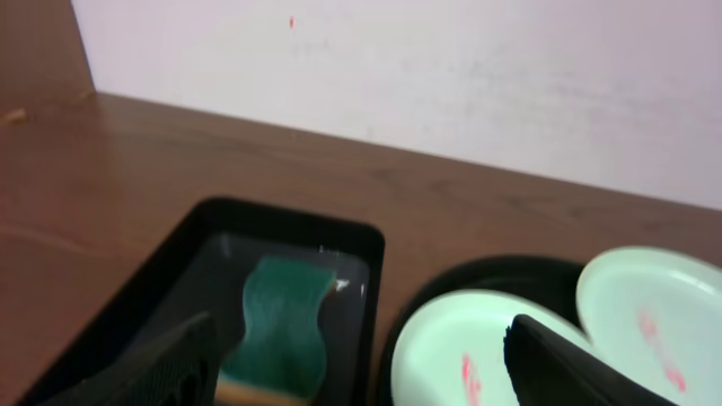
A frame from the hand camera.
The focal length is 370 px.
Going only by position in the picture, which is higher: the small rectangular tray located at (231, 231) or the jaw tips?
The small rectangular tray located at (231, 231)
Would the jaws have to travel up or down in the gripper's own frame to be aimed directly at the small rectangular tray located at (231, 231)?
Down
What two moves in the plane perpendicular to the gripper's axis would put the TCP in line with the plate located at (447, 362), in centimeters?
6.7 centimeters to the right, 16.9 centimeters down
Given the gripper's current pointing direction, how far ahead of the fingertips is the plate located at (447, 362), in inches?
5.3 inches
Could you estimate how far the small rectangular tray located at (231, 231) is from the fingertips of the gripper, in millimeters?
319 millimeters
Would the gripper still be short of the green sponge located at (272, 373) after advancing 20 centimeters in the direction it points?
No
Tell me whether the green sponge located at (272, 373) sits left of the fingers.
Yes
